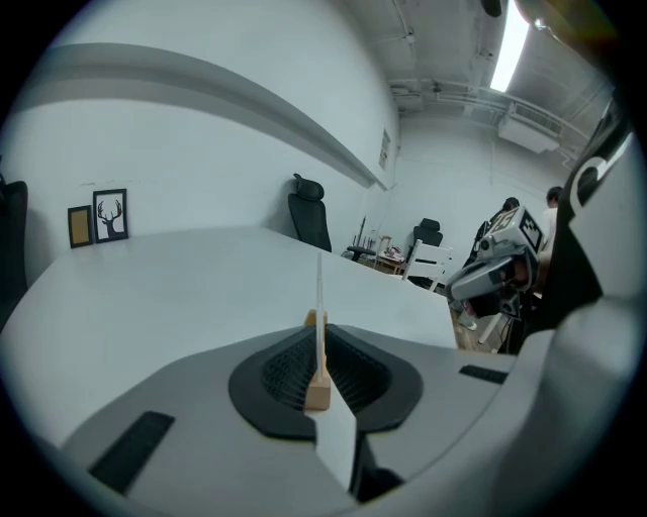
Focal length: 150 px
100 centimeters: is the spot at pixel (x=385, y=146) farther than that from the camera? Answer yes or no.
yes

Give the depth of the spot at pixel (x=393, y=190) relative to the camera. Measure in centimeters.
240 centimeters

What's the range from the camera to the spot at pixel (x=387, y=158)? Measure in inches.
77 inches

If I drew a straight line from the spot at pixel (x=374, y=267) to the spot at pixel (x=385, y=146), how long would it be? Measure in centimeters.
174 centimeters

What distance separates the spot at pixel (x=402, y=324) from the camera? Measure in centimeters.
27 centimeters

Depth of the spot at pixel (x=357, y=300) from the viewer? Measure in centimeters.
34 centimeters

